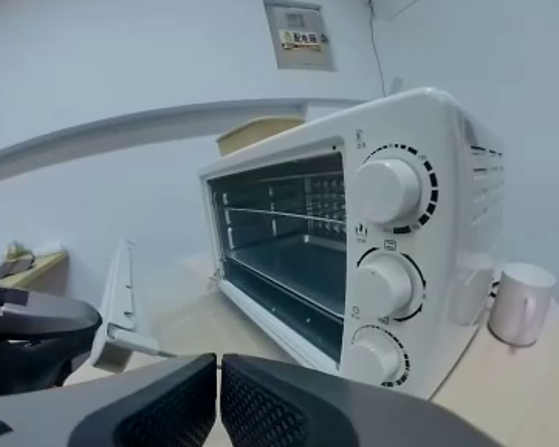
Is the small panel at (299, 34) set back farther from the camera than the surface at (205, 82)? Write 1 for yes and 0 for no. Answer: 1
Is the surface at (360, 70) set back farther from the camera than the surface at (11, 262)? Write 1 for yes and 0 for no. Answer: 1
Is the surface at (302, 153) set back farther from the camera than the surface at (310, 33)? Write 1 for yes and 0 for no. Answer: 0
